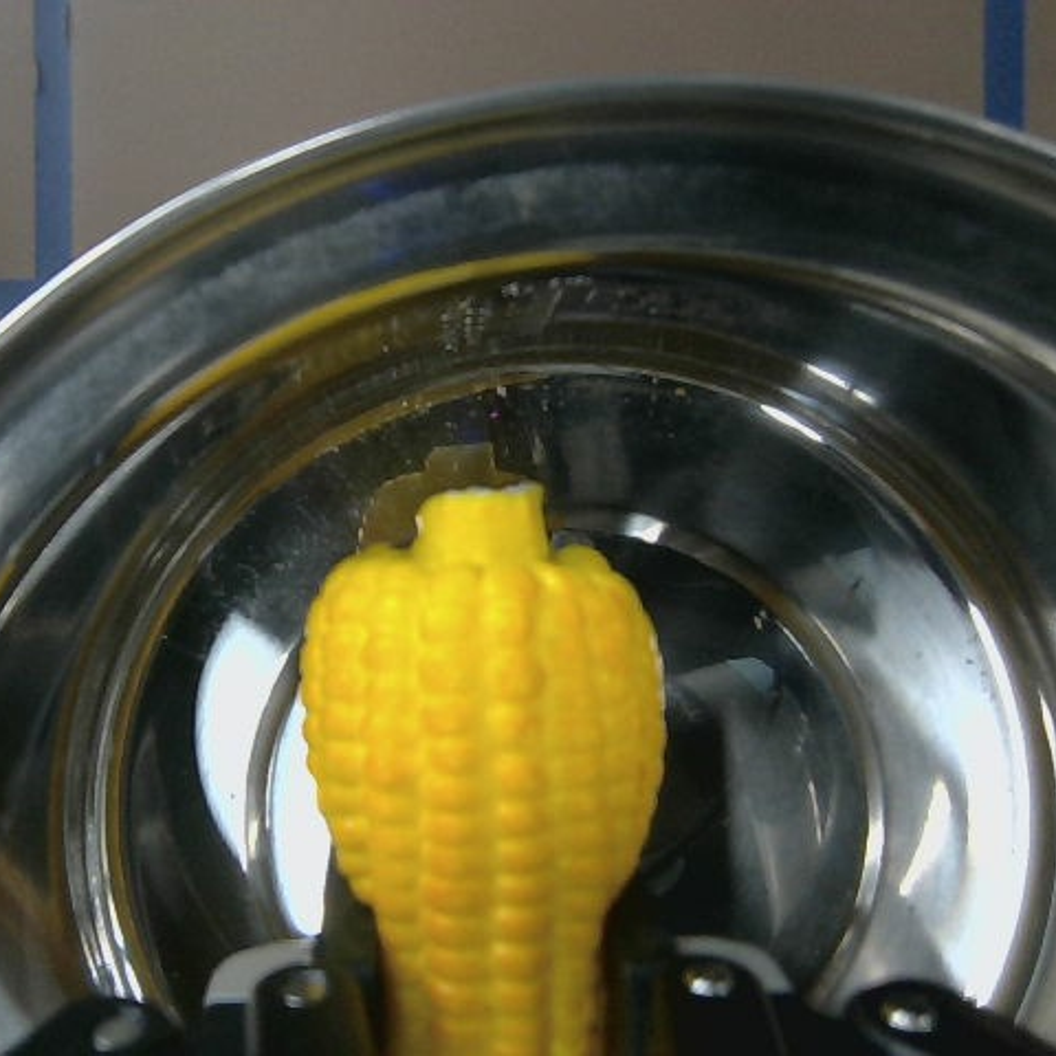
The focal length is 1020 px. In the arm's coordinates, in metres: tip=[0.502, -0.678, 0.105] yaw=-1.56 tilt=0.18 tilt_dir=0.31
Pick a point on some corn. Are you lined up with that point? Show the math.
Corn: pixel (487, 694)
Going straight down, the gripper lands at: (476, 899)
Offset right in the image ≈ 0.002 m
Offset up in the image ≈ 0.035 m
Image right, in the arm's axes = (cos(yaw), sin(yaw)) = (cos(-1.56), sin(-1.56)) = (0.011, -1.000)
Image up, in the arm's axes = (-sin(yaw), cos(yaw)) = (1.000, 0.011)
Move = offset right * image right + offset up * image up = 0.002 * (0.011, -1.000) + 0.035 * (1.000, 0.011) = (0.035, -0.002) m
Goal = tip + move = (0.502, -0.678) + (0.035, -0.002) = (0.537, -0.680) m
Length of the move = sqrt(0.035^2 + (-0.002)^2) = 0.035 m
Lined up (within 0.02 m)? 0.035 >= 0.02, so no
